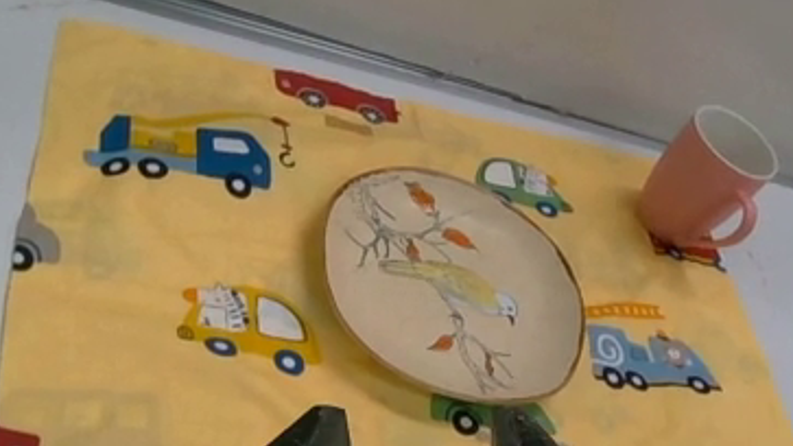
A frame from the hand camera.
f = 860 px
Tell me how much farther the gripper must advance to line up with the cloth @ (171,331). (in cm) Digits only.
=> 22.6
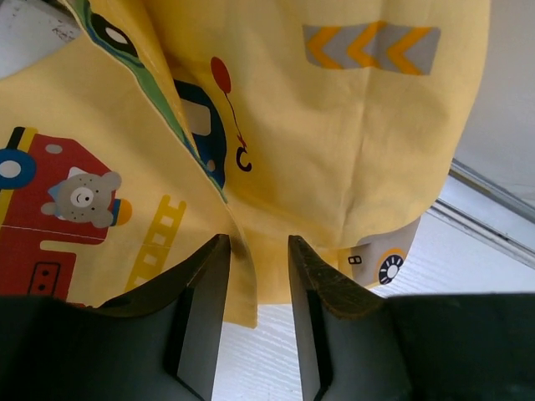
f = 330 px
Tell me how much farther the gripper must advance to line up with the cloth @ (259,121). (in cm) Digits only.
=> 2.0
